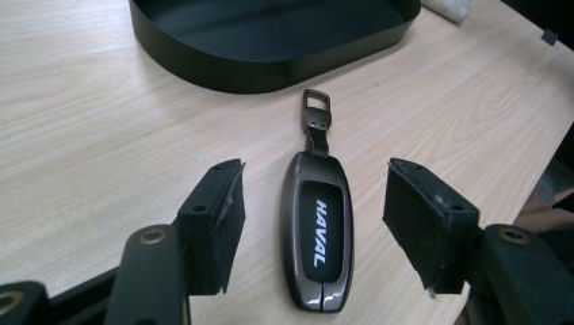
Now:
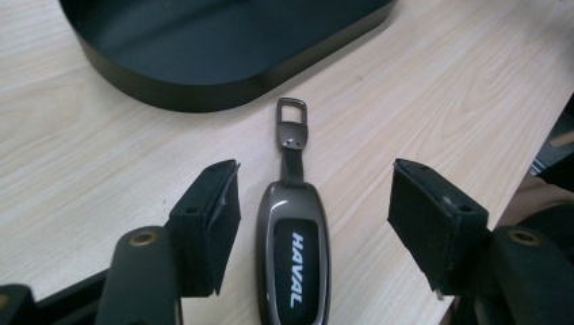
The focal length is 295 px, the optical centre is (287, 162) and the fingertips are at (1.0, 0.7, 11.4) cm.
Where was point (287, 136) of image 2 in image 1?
[313, 118]
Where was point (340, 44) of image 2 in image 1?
[359, 53]
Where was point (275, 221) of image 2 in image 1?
[302, 183]
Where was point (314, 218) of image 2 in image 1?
[339, 185]
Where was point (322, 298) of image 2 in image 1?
[346, 262]
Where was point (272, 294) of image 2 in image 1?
[298, 250]
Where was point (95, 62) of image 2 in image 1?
[142, 36]
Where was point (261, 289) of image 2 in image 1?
[288, 245]
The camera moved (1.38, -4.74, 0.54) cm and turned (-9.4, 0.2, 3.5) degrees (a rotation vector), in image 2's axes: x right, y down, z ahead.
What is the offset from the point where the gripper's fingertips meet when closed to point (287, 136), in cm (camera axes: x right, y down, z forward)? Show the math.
Match in image 1: (313, 118)
Lens distortion: small
Without the rotation = (313, 118) rotated by (9.4, -0.2, -3.5) degrees = (309, 65)
Shift in y = 65 - 136 = -71 px
Pixels from centre = 65 - 162 = -97 px
Depth = (focal length × move down - pixels from centre × move ahead) / shift = (295 × (-4.74) - (-97) × 0.54) / (-71) = (-1398.3 - (-52.38)) / (-71) = -1345.92 / (-71) = 19.0 cm
Right of the camera = (x - centre x) × depth / focal length = (287 - 287) × 19.0 / 295 = 0.0 cm
Down from the camera = (y - centre y) × depth / focal length = (136 - 162) × 19.0 / 295 = -1.7 cm
From the fingertips = (right, down, depth) - fingertips = (0.0, -1.7, 19.0) - (1.0, 0.7, 11.4) = (-1.0, -2.4, 7.6) cm
Would the fingertips close on that exact spot? no
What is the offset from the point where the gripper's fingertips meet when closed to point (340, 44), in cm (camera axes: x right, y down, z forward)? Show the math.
Match in image 1: (359, 53)
Lens distortion: small
Without the rotation = (359, 53) rotated by (9.4, -0.2, -3.5) degrees = (355, -11)
Shift in y = -11 - 44 = -55 px
Pixels from centre = -11 - 162 = -173 px
Depth = (focal length × move down - pixels from centre × move ahead) / shift = (295 × (-4.74) - (-173) × 0.54) / (-55) = (-1398.3 - (-93.42)) / (-55) = -1304.88 / (-55) = 23.7 cm
Right of the camera = (x - centre x) × depth / focal length = (340 - 287) × 23.7 / 295 = 4.3 cm
Down from the camera = (y - centre y) × depth / focal length = (44 - 162) × 23.7 / 295 = -9.5 cm
From the fingertips = (right, down, depth) - fingertips = (4.3, -9.5, 23.7) - (1.0, 0.7, 11.4) = (3.3, -10.2, 12.3) cm
Would the fingertips close on that exact spot? no
